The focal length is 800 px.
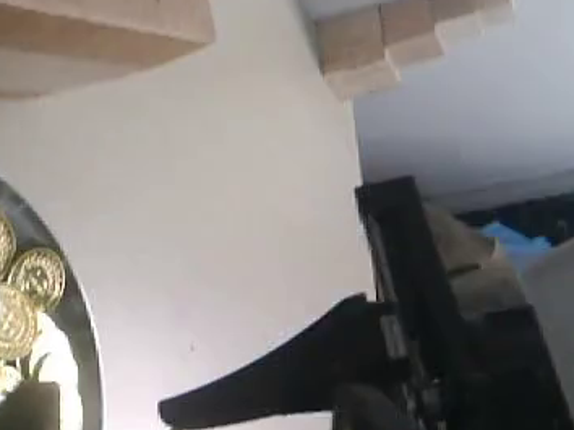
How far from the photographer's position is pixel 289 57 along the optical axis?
33.27 inches

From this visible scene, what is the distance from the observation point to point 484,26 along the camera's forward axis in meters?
1.016

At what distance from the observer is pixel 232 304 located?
1.891 ft

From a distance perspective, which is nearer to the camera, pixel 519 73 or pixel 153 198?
pixel 153 198

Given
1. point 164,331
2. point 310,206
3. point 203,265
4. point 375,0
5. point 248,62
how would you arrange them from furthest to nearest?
1. point 375,0
2. point 310,206
3. point 248,62
4. point 203,265
5. point 164,331

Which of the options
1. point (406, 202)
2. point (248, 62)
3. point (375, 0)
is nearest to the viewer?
point (406, 202)

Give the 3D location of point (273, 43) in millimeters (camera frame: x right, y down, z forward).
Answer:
(-14, -171, 799)

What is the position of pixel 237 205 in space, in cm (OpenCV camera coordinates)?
(-3.9, -0.8, 62.1)

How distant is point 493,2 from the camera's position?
97.5 cm

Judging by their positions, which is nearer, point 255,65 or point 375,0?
point 255,65

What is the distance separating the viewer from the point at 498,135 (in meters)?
1.359

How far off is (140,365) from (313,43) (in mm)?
606

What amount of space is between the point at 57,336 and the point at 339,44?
700mm

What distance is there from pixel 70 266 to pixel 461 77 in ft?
2.972

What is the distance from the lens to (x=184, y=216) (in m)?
0.528

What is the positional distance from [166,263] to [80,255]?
92 mm

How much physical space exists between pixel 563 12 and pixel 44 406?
1.046m

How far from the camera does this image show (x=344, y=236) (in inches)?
35.43

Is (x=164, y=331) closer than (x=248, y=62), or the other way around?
(x=164, y=331)

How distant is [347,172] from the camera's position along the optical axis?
98.3 centimetres

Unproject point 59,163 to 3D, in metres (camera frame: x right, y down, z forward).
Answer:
(-0.117, -0.027, 0.401)

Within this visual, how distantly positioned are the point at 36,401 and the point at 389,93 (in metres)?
1.116

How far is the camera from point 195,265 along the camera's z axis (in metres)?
0.529
